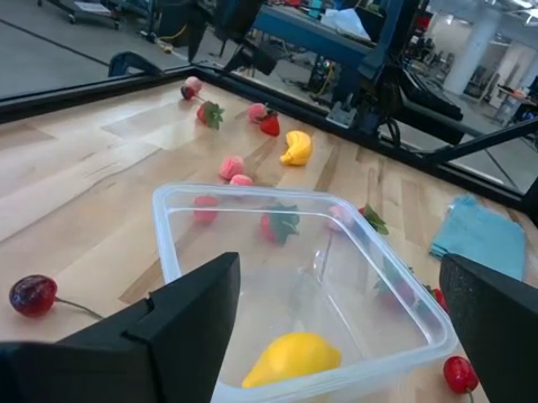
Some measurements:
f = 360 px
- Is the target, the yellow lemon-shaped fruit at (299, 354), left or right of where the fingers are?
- Left.
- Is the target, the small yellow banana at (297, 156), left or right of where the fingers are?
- Left.
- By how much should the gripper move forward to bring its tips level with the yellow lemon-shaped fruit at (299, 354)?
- 2.7 inches.
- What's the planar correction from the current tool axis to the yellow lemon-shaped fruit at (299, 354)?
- Left 0.6 inches; down 3.8 inches.
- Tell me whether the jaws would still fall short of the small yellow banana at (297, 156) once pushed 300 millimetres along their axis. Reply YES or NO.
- YES.
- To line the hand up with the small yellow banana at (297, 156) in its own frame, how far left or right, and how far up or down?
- Left 1.1 inches; down 2.4 inches.
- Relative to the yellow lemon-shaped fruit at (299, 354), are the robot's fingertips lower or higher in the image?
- Higher.
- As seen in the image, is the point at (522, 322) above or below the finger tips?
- Below.
